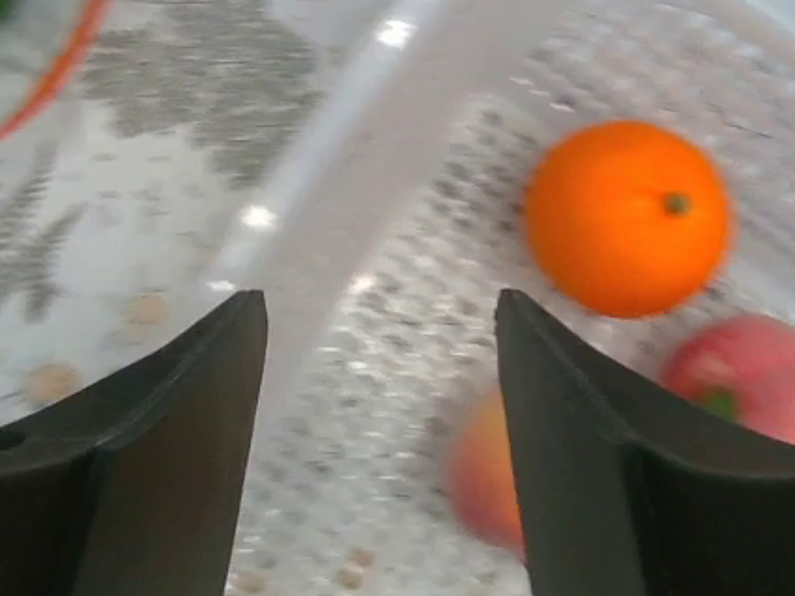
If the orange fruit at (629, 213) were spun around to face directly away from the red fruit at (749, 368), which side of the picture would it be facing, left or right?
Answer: left
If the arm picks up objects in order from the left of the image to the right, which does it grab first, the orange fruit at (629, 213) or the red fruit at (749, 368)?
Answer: the orange fruit
